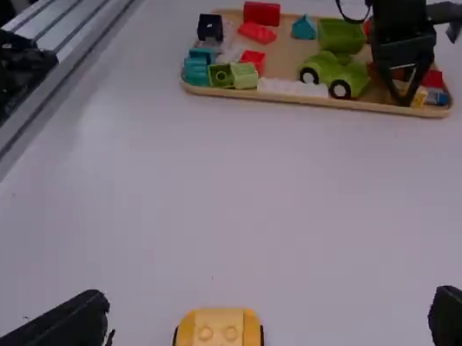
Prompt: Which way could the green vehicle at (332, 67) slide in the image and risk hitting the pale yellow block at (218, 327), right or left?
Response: left

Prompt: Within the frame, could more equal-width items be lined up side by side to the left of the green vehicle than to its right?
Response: yes

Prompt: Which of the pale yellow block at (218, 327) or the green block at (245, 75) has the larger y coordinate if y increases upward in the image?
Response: the green block

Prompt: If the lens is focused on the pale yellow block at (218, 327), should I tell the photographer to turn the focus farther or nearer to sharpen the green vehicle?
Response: farther

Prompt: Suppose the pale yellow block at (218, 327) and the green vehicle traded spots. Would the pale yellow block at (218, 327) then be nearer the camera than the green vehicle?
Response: no

